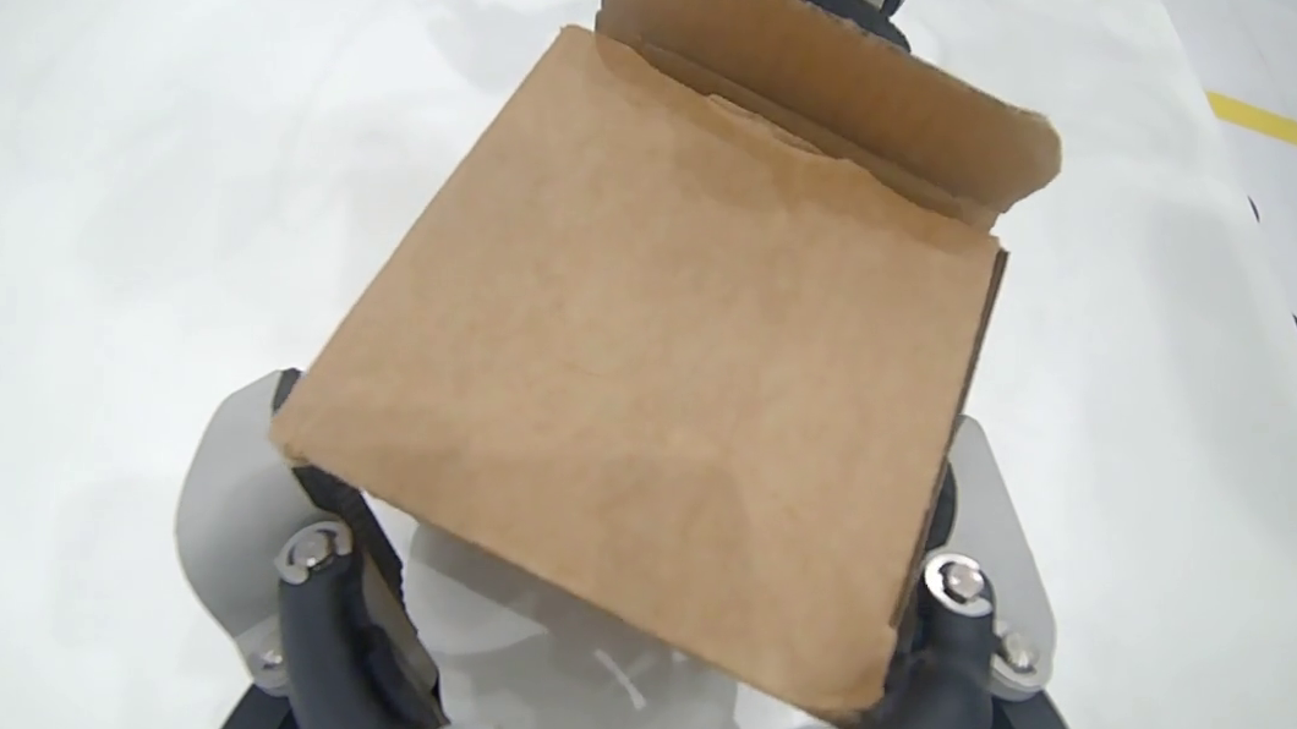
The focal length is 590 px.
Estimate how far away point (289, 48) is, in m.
0.195
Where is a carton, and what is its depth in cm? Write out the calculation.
Position in the image: (656, 351)
Endpoints: (451, 179), (952, 425)
Size in the image = √((952 - 451)² + (425 - 179)²) = 558 px
Actual size ≈ 8.3 cm
Distance from the camera = focal length · actual size / size in the image = 590 · 8.3 / 558 = 8.8 cm
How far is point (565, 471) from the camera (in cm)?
7.1
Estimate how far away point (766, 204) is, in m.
0.094
